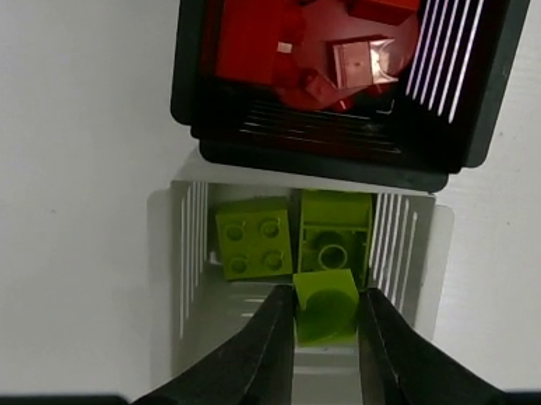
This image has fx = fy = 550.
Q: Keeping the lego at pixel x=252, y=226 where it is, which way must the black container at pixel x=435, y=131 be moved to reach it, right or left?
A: left
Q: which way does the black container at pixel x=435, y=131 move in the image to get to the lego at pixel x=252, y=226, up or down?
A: down
